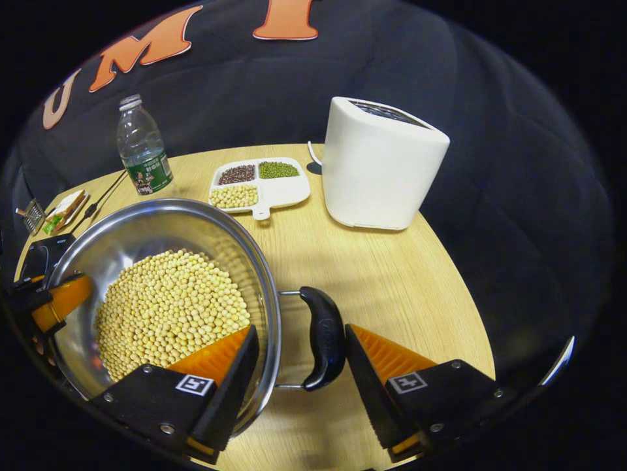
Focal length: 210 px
Seen from the camera, the spot at (234, 146) lies at a depth of 52.7 cm.
The camera is separated from the spot at (372, 216) by 24.8 cm.
The spot at (413, 205) lies at roughly 23.7 cm from the camera.
In camera coordinates, the spot at (292, 398) has a depth of 11.9 cm.
In this photo, of the spot at (181, 333) and the spot at (351, 228), the one closer to the camera is the spot at (181, 333).
From the lens, the spot at (371, 95) is about 45.7 cm away.
